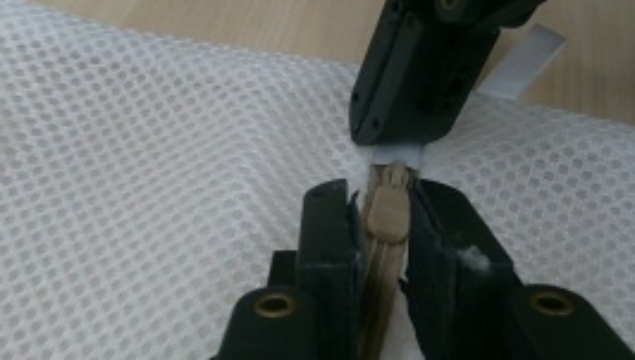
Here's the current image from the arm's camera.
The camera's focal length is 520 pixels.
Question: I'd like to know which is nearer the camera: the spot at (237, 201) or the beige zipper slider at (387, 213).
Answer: beige zipper slider at (387, 213)

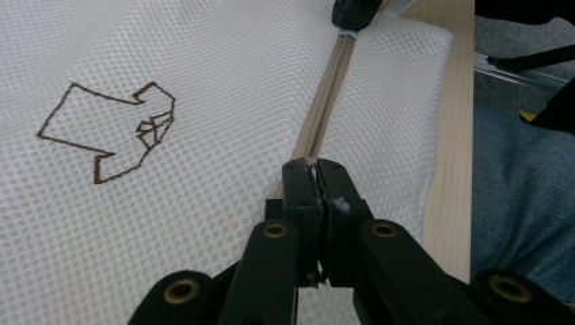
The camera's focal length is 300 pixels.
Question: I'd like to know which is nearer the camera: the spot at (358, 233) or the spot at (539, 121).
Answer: spot at (358, 233)

